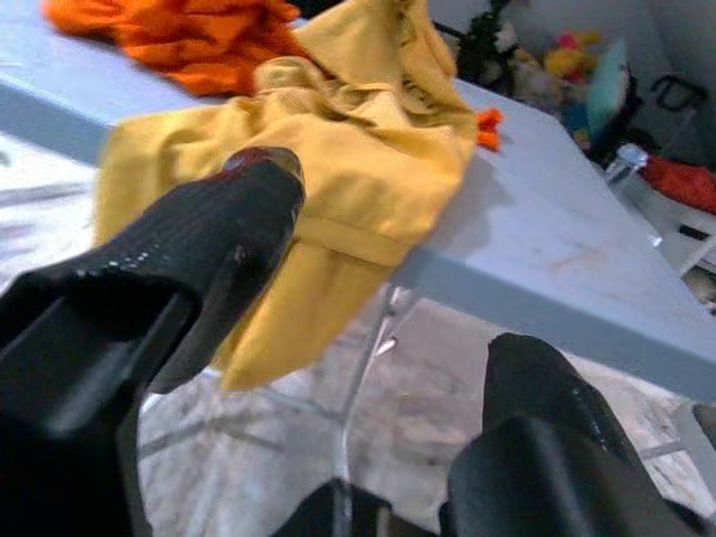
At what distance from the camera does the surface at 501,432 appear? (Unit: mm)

Roughly 66mm from the viewpoint.

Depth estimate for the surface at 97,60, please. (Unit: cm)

Depth: 37.1cm.

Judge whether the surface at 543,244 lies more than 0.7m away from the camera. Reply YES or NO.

NO.

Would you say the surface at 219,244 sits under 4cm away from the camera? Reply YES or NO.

NO.

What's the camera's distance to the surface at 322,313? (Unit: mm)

Depth: 302mm.

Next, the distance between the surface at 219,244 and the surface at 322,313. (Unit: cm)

Close to 24.3cm.

